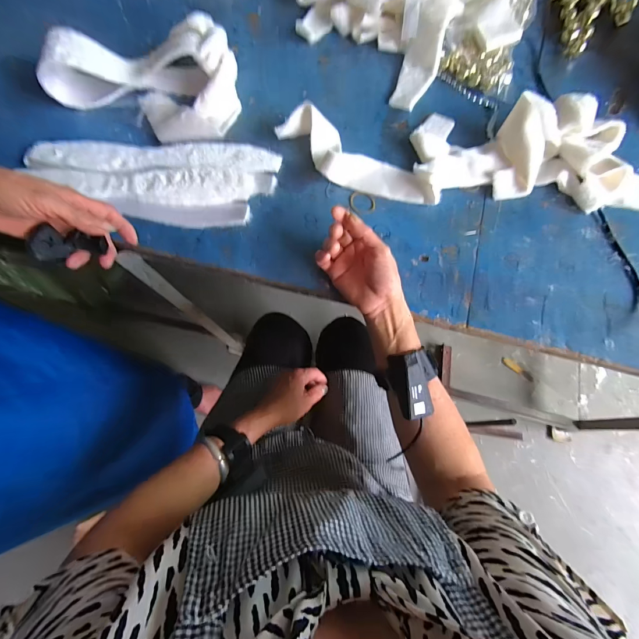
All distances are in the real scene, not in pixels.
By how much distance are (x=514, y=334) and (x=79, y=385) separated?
0.599m

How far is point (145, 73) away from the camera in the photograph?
0.512 metres

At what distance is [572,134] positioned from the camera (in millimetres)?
469

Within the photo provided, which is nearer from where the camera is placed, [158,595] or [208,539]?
[158,595]

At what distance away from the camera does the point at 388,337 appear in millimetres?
385

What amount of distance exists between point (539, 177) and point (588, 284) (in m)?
0.164

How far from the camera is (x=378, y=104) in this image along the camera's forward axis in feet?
1.719

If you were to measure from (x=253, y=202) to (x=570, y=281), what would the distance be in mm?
428

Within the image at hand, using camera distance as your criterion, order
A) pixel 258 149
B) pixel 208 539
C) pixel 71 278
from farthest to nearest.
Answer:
pixel 71 278
pixel 258 149
pixel 208 539

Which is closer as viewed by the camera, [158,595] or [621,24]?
[158,595]

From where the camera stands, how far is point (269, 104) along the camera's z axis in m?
0.533

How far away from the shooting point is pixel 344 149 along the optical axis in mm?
505

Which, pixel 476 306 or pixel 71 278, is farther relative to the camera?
pixel 71 278

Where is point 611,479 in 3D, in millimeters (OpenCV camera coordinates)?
(886, 486, 1007)

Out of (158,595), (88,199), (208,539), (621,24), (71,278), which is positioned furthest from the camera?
(71,278)

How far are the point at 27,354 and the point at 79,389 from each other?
3.34 inches

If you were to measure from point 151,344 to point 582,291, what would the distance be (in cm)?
120.7

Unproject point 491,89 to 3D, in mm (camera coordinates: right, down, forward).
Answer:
(267, -358, 517)

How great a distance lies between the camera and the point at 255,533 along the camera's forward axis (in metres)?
0.246

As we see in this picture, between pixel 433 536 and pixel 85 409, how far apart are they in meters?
0.490

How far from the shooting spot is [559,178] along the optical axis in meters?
0.451

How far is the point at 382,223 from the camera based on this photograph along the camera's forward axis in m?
0.455

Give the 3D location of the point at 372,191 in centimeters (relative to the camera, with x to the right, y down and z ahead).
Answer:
(7.5, -18.0, 46.7)
